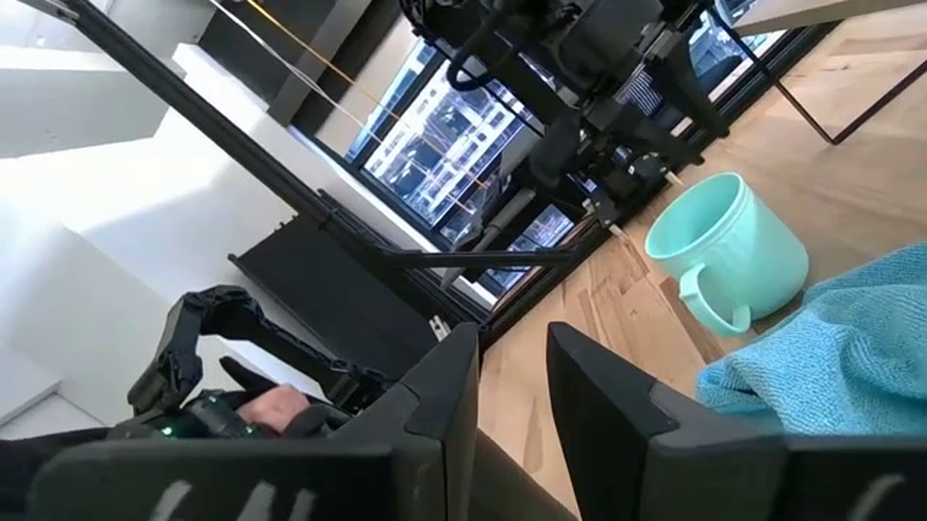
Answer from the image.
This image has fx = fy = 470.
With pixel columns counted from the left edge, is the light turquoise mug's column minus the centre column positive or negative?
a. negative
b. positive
b.
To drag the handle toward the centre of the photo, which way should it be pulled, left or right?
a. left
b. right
a.
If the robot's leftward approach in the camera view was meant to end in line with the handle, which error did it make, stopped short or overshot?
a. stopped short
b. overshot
b.
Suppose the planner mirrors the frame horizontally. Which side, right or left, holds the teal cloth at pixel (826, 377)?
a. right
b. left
b.
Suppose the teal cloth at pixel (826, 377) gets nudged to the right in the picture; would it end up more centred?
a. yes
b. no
b.
